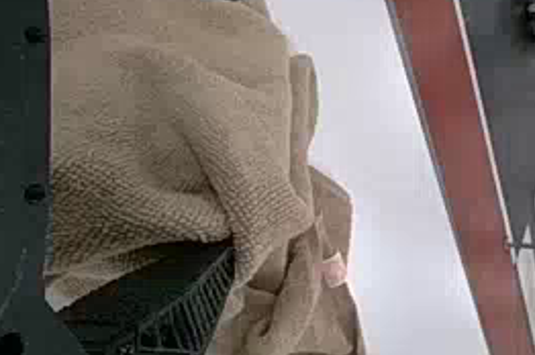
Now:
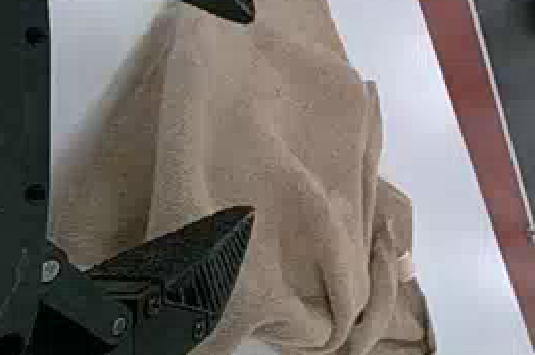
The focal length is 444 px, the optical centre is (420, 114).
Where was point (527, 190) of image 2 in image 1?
[507, 202]
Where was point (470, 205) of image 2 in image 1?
[428, 207]
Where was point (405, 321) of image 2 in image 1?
[329, 333]
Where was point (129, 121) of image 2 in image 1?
out of view
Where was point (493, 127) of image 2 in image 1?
[474, 136]
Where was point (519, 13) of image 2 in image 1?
[507, 23]
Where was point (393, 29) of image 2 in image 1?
[345, 5]
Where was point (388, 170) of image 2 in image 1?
[328, 160]
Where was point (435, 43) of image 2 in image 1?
[419, 47]
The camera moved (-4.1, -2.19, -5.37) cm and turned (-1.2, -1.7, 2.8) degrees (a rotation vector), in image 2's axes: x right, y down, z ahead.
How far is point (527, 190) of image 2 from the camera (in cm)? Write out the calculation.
Match in image 1: (507, 202)
Lens distortion: small
Corrected for the turn = (507, 202) rotated by (1.2, 1.7, -2.8) degrees = (524, 188)
Disparity in x = 524 - 527 = -3 px, too small to triangulate
Depth by eye ≈ 374.0 cm
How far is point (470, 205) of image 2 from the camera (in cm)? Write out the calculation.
Match in image 1: (428, 207)
Lens distortion: small
Corrected for the turn = (428, 207) rotated by (1.2, 1.7, -2.8) degrees = (445, 197)
Disparity in x = 445 - 470 = -25 px
Pixels from centre = 445 - 420 = 25 px
Depth = (focal length * move right - pixels from centre * move ahead) / disparity = (444 * (-4.1) - 25 * (-5.37)) / (-25) = (-1820.4 - (-134.25)) / (-25) = -1686.15 / (-25) = 67.4 cm
